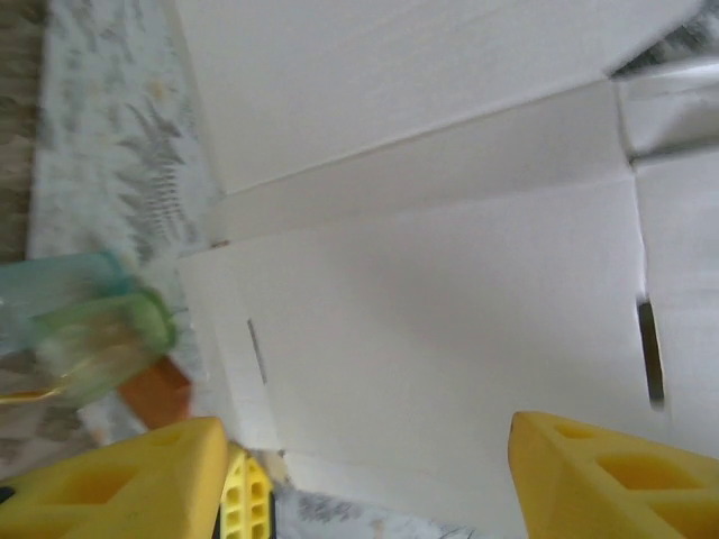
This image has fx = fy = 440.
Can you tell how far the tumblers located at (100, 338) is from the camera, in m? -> 0.344
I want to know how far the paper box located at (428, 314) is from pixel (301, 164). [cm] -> 11.0
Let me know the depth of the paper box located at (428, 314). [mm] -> 199
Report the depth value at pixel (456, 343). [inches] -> 7.8
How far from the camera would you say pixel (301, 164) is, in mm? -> 242
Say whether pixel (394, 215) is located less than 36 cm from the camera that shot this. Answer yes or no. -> Yes.
